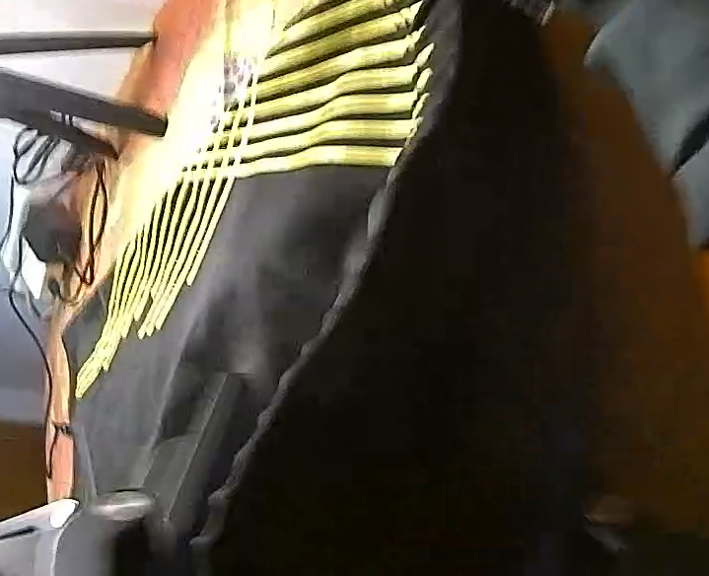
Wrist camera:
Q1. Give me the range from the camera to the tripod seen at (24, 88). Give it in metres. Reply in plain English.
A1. The tripod seen at (24, 88) lies at roughly 0.332 metres from the camera.

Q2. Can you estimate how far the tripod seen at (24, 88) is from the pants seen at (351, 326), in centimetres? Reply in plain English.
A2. Going straight from the pants seen at (351, 326) to the tripod seen at (24, 88) covers 33.3 centimetres.

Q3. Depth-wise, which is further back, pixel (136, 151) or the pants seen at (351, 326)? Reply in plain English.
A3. Seen from the camera, of pixel (136, 151) and the pants seen at (351, 326) the further one is pixel (136, 151).

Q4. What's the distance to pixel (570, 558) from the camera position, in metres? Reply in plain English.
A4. The camera is separated from pixel (570, 558) by 0.075 metres.

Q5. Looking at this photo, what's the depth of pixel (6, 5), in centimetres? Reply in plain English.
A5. In camera coordinates, pixel (6, 5) has a depth of 38.1 centimetres.

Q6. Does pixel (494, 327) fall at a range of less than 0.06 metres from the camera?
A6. No.

